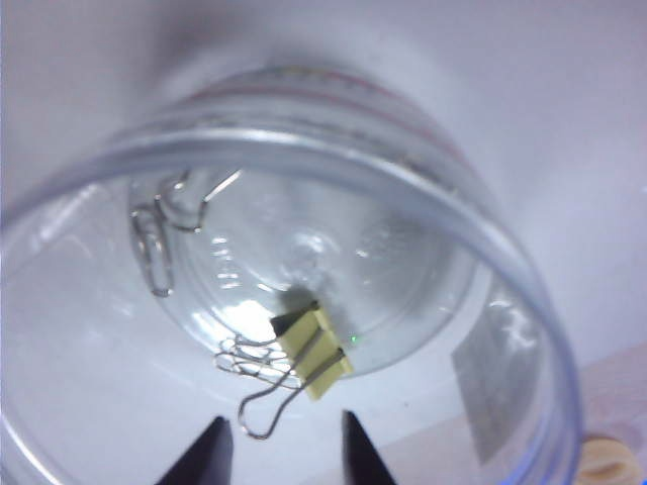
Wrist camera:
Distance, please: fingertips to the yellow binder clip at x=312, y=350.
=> About 0.044 meters
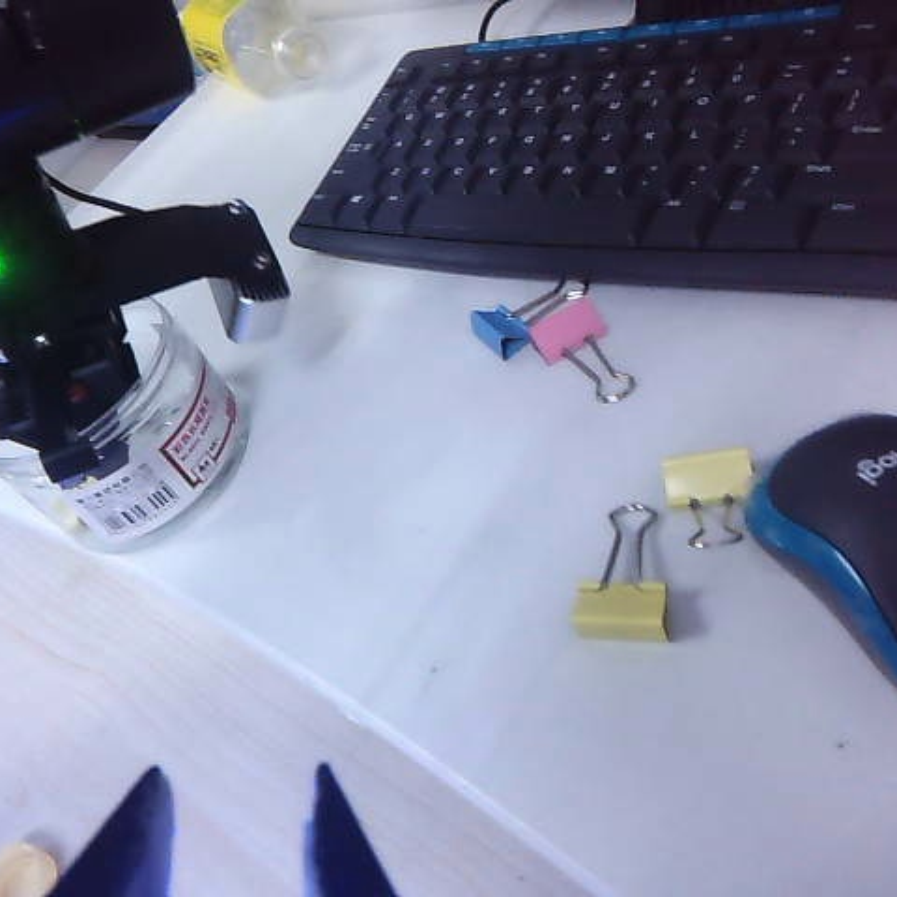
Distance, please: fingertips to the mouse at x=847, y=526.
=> About 0.180 meters
